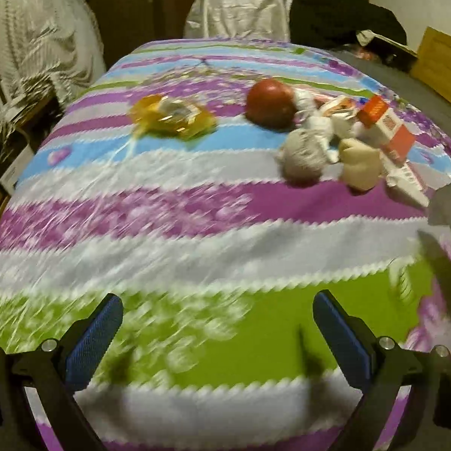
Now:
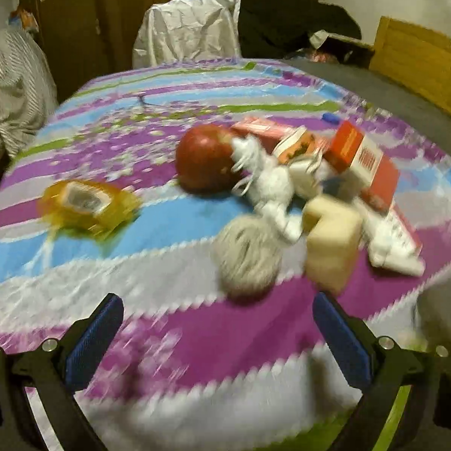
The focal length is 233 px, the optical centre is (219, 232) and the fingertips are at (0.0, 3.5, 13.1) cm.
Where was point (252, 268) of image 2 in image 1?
[308, 155]
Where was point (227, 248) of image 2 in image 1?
[292, 141]
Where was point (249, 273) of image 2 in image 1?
[306, 157]
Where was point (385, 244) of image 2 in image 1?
[398, 176]
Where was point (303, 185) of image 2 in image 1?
[341, 130]
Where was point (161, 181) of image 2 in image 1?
[232, 114]
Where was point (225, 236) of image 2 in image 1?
[290, 136]
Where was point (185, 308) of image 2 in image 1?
[256, 182]
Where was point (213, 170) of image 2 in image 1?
[276, 109]
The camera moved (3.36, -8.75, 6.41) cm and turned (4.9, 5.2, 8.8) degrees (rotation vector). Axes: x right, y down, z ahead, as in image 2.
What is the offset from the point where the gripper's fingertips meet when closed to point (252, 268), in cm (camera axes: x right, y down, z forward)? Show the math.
In image 1: (308, 155)
Lens distortion: too large to triangulate
Depth ≈ 14.9 cm
Right of the camera = (x - centre x) · depth / focal length = (252 - 219) · 14.9 / 233 = 2.1 cm
Down from the camera = (y - centre y) · depth / focal length = (268 - 232) · 14.9 / 233 = 2.3 cm
Offset = (right, down, depth) - fingertips = (2.1, 2.3, 14.9) - (0.0, 3.5, 13.1) = (2.1, -1.2, 1.8) cm
Between the fingers? no
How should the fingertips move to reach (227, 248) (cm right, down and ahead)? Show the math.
In image 1: (292, 141)
Lens distortion: too large to triangulate
Depth ≈ 15.0 cm
Right of the camera = (x - centre x) · depth / focal length = (227 - 219) · 15.0 / 233 = 0.5 cm
Down from the camera = (y - centre y) · depth / focal length = (248 - 232) · 15.0 / 233 = 1.0 cm
Offset = (right, down, depth) - fingertips = (0.5, 1.0, 15.0) - (0.0, 3.5, 13.1) = (0.5, -2.5, 1.9) cm
Between the fingers? no
